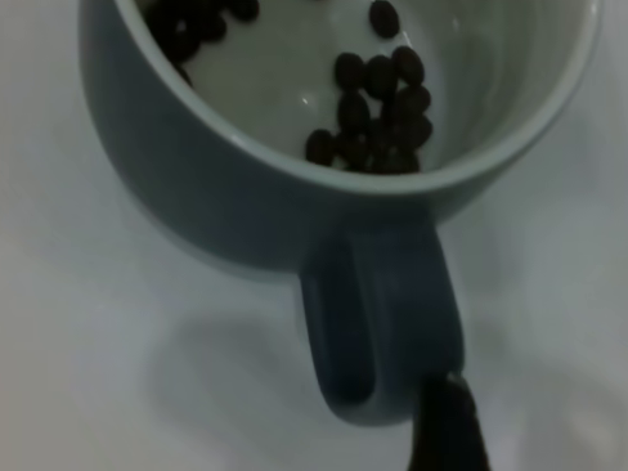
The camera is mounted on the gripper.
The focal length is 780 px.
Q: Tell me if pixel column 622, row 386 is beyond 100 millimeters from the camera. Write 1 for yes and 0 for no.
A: 1
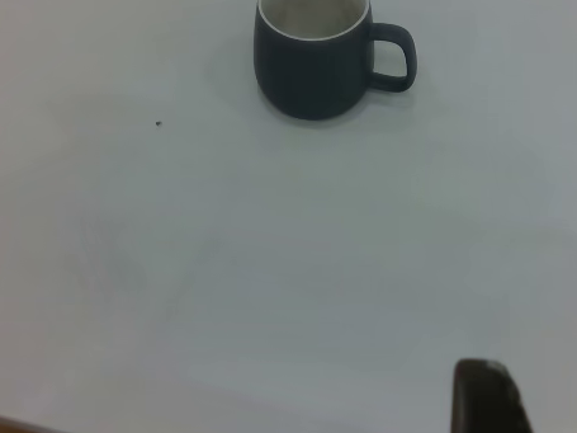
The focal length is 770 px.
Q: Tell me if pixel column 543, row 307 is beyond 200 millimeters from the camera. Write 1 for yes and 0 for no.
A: 1
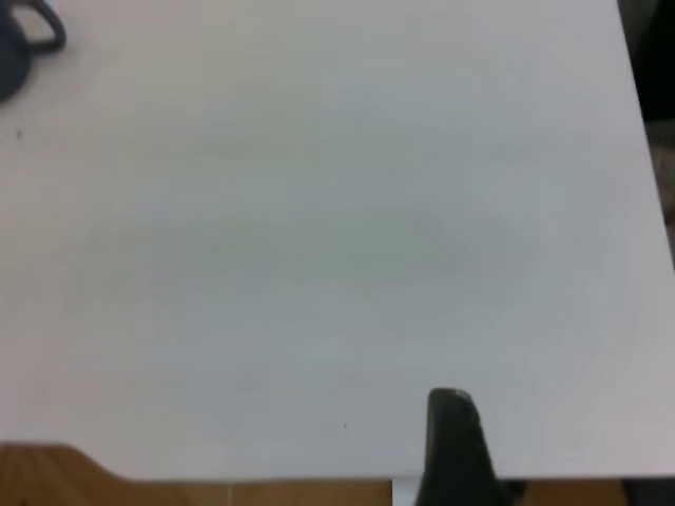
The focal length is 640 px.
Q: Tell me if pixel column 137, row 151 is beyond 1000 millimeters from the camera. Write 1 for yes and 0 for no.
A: 0
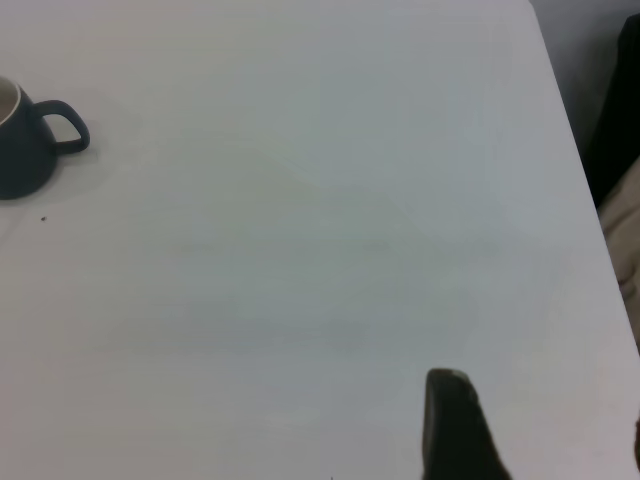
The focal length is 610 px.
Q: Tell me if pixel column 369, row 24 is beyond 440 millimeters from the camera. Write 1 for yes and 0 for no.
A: 1
